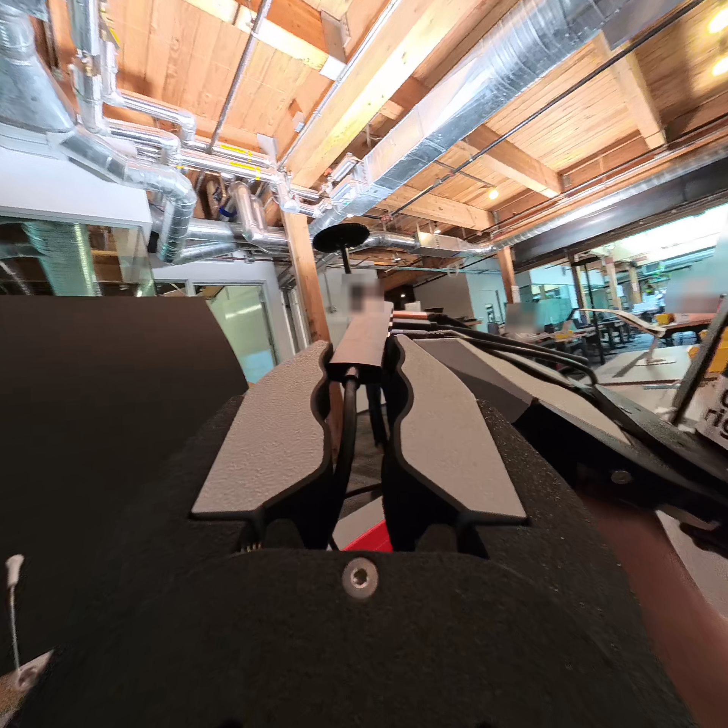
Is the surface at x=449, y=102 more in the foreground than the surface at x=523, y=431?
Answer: no
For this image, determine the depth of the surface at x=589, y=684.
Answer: about 4 centimetres
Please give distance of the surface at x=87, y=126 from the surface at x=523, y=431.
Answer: about 296 centimetres
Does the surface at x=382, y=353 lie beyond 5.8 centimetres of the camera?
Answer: yes
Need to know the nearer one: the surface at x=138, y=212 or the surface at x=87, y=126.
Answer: the surface at x=87, y=126
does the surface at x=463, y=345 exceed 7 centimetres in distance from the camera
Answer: yes
